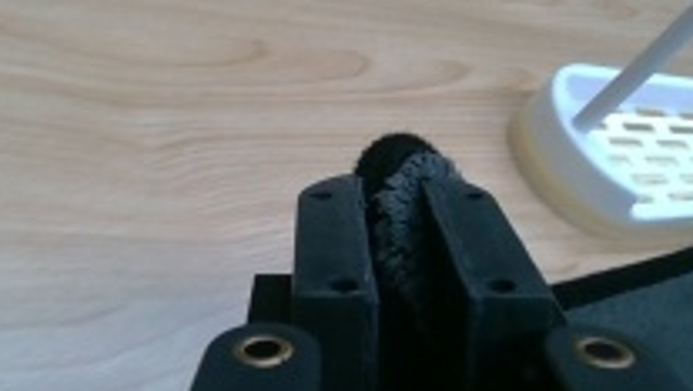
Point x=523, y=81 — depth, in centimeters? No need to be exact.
Roughly 31 centimeters.

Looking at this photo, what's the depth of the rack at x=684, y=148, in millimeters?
Roughly 315 millimeters.

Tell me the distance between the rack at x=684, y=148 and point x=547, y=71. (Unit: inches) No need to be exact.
Roughly 3 inches.

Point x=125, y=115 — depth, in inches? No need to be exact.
Roughly 8 inches.

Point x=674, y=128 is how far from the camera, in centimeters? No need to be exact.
Roughly 32 centimeters.

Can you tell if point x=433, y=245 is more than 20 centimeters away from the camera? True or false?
False.

